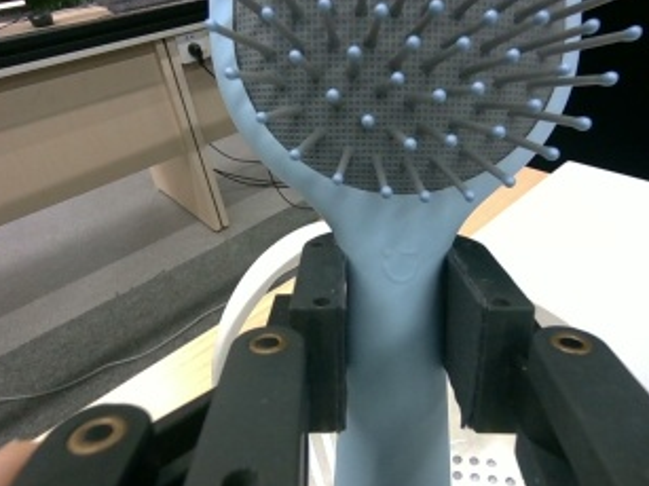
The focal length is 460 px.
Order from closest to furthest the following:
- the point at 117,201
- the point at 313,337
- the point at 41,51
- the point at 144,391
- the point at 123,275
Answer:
the point at 313,337, the point at 144,391, the point at 41,51, the point at 123,275, the point at 117,201

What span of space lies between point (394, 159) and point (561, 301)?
0.295m

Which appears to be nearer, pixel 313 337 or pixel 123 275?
pixel 313 337

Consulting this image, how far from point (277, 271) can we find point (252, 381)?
0.078 m

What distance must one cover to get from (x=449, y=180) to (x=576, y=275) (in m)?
0.314

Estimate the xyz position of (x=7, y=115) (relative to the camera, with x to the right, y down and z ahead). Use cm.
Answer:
(-81.3, -33.0, 122.4)

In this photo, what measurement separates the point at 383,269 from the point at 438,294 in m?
0.013

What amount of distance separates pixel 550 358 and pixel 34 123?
1.493 metres

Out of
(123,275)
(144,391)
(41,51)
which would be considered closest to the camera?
(144,391)

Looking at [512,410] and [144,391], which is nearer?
[512,410]

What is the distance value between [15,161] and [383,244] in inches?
58.15

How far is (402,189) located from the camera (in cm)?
8.4

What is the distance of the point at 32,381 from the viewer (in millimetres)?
1252

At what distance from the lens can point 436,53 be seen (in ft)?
0.246

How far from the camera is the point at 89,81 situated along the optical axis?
1.310 metres

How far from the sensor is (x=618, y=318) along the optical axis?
0.993 feet

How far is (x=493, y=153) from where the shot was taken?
3.24 inches

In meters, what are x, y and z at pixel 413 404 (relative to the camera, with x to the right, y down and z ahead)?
(0.018, 0.032, 0.091)

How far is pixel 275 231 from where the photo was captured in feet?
5.627

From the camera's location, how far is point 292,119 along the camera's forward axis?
0.270 feet

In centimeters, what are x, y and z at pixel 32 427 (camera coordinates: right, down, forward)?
(-69.2, 44.1, 113.4)

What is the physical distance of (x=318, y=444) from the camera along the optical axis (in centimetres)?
20.1

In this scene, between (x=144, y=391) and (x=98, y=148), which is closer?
(x=144, y=391)
